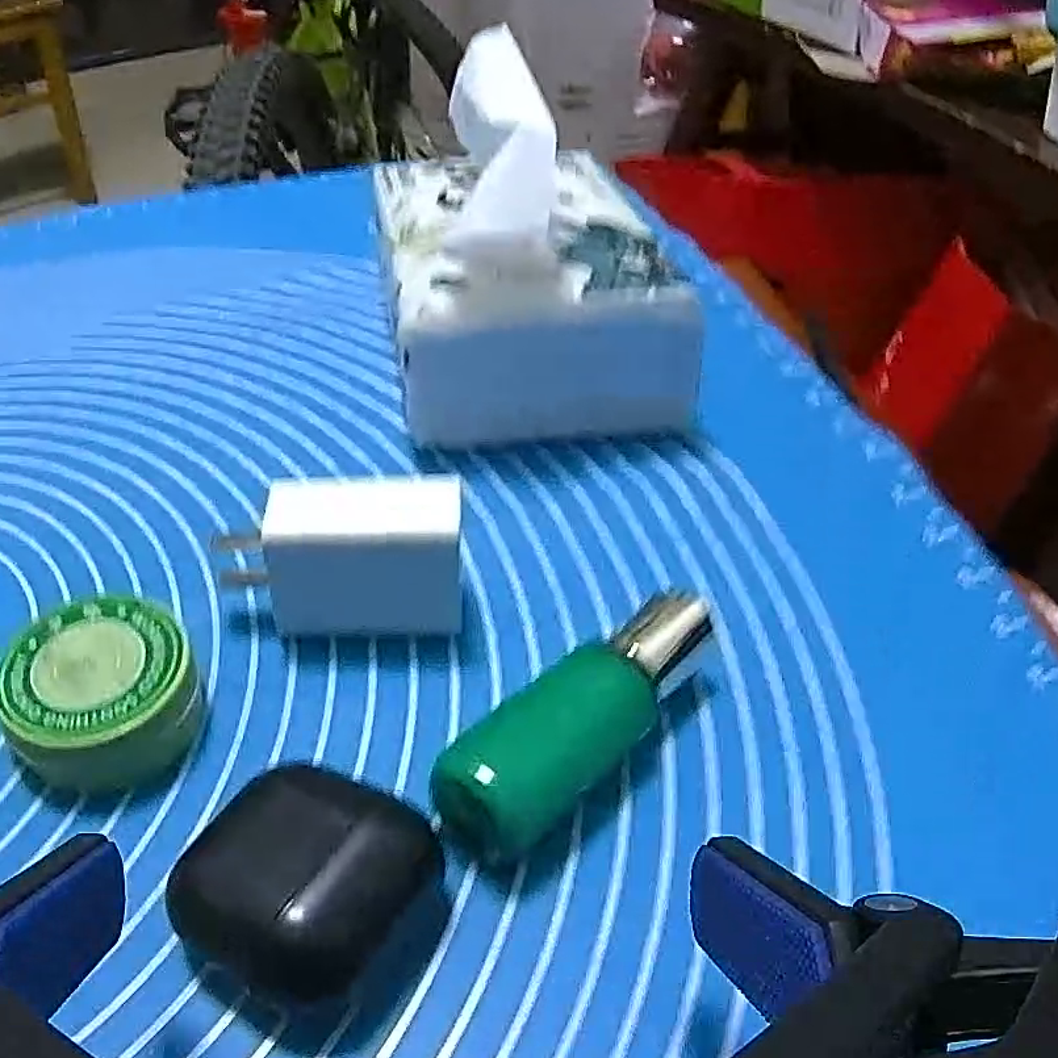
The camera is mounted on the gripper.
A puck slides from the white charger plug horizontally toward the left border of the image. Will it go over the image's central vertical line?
No
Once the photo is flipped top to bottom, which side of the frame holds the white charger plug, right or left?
Left
